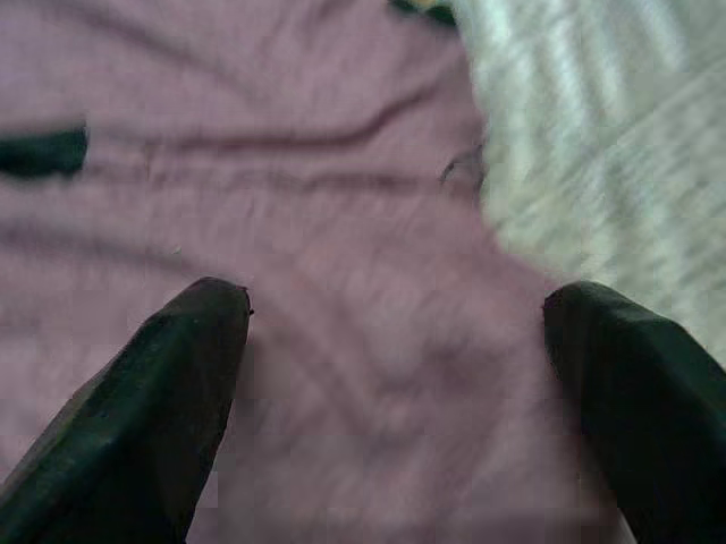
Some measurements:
how far apart the point at [376, 117] and the point at [231, 402]
Report lengths in cm.
14.8 centimetres.
Please estimate how far the point at [82, 42] lies from the point at [389, 389]. Report lengths in cm.
22.3 centimetres.
How far away from the viewer does the point at [231, 402] sit? Report lengths in cm.
9.3 centimetres.
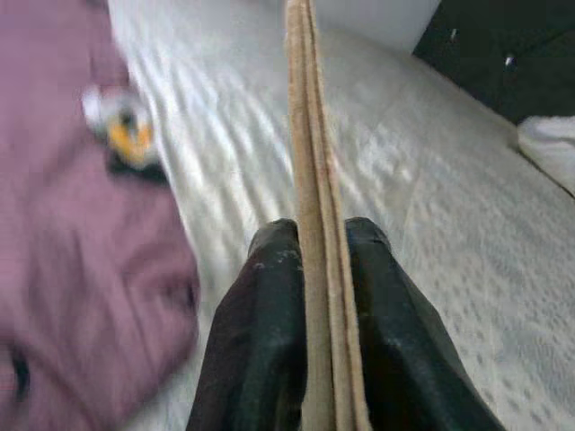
how far apart the point at [158, 226] and the point at [150, 215]
Report lengths in cm.
1.2 centimetres.
Please estimate how far the point at [207, 180] lies from the point at [82, 104]. Report lengths in cm.
13.2 centimetres.
How far away from the viewer does the point at [150, 215] sit? Report lengths in cm.
27.0 centimetres.
